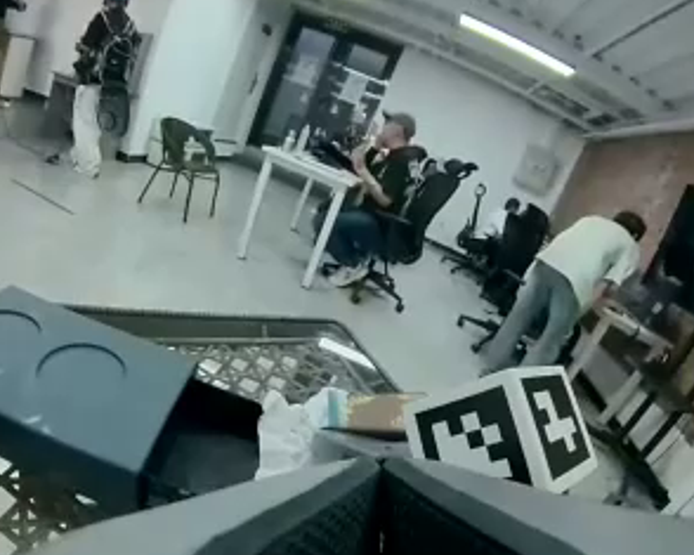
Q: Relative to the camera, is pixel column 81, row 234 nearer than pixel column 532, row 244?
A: yes
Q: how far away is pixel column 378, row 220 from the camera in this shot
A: 2.39 meters
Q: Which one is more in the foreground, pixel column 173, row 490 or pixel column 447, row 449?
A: pixel column 447, row 449
